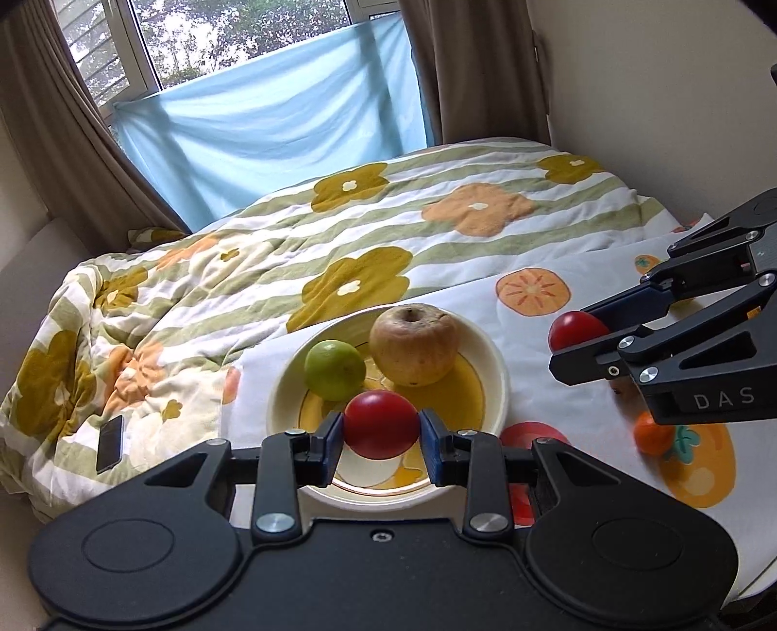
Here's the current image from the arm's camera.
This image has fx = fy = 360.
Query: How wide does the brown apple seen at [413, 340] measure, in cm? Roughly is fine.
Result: Approximately 7 cm
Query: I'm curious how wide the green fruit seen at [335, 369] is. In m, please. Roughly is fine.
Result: Approximately 0.05 m
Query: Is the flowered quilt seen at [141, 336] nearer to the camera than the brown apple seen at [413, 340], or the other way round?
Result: The brown apple
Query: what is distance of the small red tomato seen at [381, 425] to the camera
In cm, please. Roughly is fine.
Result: Approximately 14 cm
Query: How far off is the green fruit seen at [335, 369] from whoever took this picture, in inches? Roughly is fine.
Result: Approximately 12 in
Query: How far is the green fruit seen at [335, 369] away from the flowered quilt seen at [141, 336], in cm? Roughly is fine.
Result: Approximately 84 cm
